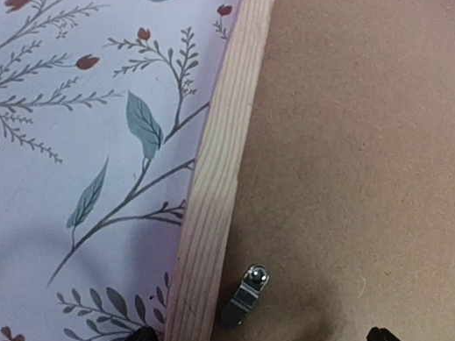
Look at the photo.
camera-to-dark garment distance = not in frame
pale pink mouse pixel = no pale pink mouse in this image
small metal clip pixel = [245, 296]
